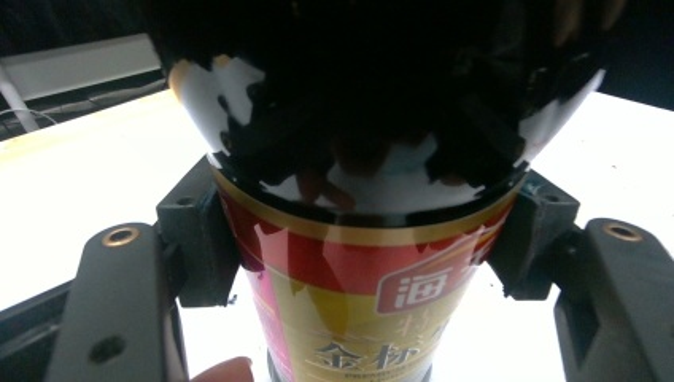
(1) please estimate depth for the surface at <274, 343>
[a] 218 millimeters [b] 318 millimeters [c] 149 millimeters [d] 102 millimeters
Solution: d
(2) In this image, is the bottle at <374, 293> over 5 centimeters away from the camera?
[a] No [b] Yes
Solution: b
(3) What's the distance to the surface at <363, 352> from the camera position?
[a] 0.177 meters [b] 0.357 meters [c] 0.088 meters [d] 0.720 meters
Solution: c
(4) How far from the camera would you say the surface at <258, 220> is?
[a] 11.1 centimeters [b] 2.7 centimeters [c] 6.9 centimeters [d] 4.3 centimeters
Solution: c
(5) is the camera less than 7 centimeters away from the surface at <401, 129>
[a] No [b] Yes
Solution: b
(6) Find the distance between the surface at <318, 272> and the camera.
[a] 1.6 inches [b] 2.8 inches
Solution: b
